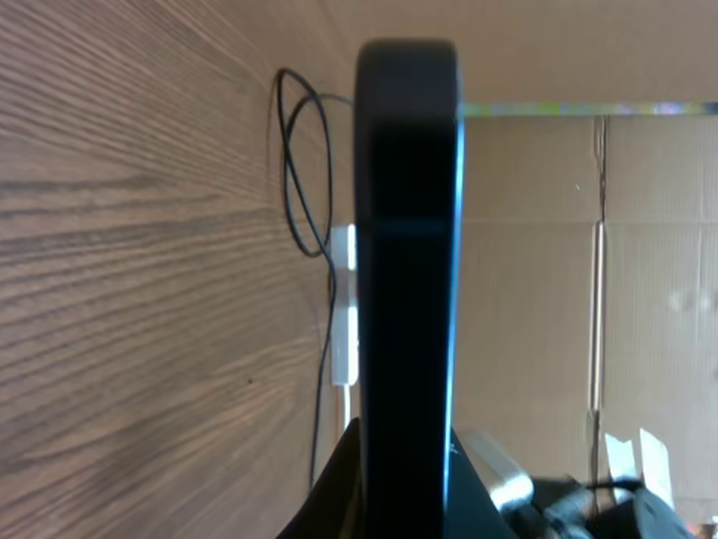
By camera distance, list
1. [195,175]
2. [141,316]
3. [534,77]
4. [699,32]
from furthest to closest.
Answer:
[534,77], [699,32], [195,175], [141,316]

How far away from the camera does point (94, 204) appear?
0.232 meters

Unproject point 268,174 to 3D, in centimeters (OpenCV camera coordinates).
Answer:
(-7.6, -8.1, 42.3)

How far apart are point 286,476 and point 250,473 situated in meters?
0.088

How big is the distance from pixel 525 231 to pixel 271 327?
68.4cm

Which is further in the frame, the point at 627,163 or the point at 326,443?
the point at 627,163

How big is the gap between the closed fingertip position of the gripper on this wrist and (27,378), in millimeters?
170

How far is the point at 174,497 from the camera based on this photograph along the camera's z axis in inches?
11.54

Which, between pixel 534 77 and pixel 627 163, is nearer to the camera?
pixel 534 77

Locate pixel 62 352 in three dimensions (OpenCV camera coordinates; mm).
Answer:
(-123, 35, 214)

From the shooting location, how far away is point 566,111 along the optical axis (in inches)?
36.91

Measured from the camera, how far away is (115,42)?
243 millimetres

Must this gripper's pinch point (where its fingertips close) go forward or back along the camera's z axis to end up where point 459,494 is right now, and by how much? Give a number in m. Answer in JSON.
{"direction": "back", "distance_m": 0.031}

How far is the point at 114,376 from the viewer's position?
244 millimetres

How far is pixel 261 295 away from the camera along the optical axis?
41.1 centimetres

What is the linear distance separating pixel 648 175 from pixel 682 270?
0.200m

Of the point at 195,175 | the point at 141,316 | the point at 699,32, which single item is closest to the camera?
the point at 141,316

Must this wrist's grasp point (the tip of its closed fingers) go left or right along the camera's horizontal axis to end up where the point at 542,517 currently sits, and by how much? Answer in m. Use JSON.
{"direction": "right", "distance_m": 0.069}

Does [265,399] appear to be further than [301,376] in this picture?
No

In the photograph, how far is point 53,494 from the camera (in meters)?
0.210

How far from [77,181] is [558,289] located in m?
0.905

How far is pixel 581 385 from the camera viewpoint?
3.113 feet

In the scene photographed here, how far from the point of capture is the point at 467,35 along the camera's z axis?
0.643 metres

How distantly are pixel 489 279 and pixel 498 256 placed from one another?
0.049 metres

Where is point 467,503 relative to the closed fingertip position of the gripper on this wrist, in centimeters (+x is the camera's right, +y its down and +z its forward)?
(0.5, -0.4, -3.3)

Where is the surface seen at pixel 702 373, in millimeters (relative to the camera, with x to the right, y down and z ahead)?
(686, 208, 901)

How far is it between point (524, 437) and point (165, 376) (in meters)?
0.874
